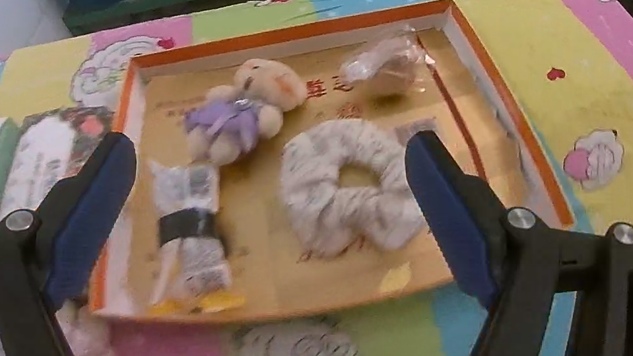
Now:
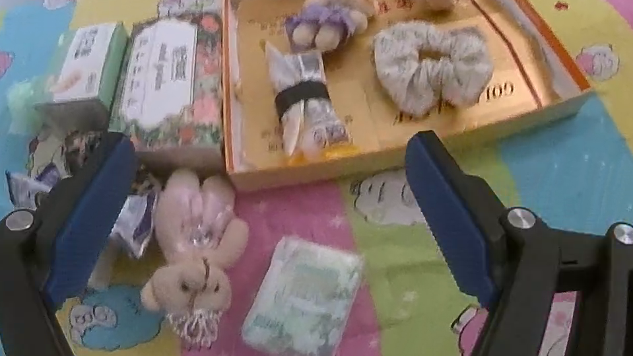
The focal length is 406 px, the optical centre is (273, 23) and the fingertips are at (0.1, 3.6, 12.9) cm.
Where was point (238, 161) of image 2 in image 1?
[113, 293]
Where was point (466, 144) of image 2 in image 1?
[387, 296]
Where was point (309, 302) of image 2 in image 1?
out of view
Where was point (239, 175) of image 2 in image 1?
[105, 316]
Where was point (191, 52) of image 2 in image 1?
[63, 167]
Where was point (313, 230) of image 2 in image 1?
out of view
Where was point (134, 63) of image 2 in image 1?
[13, 173]
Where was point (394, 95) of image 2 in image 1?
[297, 231]
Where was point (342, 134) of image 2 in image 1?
[221, 283]
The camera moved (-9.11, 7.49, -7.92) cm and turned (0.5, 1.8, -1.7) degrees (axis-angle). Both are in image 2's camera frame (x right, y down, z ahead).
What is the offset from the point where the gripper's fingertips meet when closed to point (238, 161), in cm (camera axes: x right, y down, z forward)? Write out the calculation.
Same point in image 1: (113, 293)
Lens distortion: too large to triangulate
Depth ≈ 29.0 cm
Right of the camera ≈ -2.6 cm
Down from the camera ≈ 10.3 cm
Offset = (right, down, depth) - fingertips = (-2.6, 10.3, 29.0) - (0.1, 3.6, 12.9) = (-2.7, 6.7, 16.1) cm
Would closing now pinch that exact spot? no
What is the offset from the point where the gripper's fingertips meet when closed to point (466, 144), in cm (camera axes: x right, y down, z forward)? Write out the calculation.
Same point in image 1: (387, 296)
Lens distortion: too large to triangulate
Depth ≈ 26.9 cm
Right of the camera ≈ 14.4 cm
Down from the camera ≈ 9.0 cm
Offset = (right, down, depth) - fingertips = (14.4, 9.0, 26.9) - (0.1, 3.6, 12.9) = (14.3, 5.4, 14.0) cm
Would closing now pinch that exact spot? no
